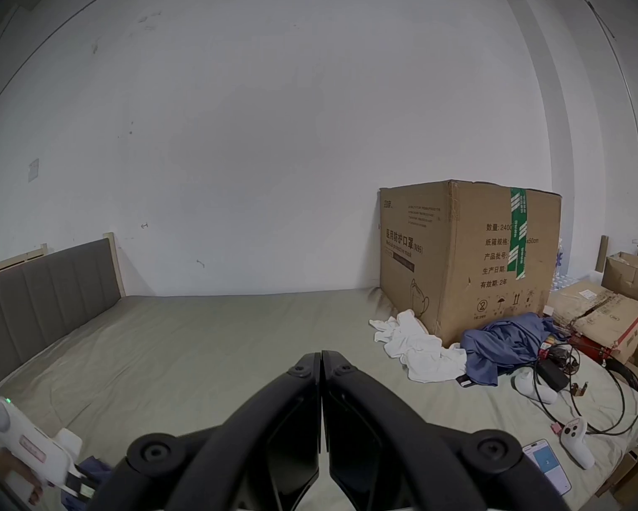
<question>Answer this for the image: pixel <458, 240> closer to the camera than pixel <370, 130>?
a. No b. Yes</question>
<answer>b</answer>
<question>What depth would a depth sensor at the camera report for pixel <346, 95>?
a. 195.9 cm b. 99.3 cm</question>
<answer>b</answer>
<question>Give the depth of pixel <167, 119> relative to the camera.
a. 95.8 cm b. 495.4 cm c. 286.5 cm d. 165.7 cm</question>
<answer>a</answer>
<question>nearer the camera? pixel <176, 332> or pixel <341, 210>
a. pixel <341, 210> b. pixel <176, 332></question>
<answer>b</answer>
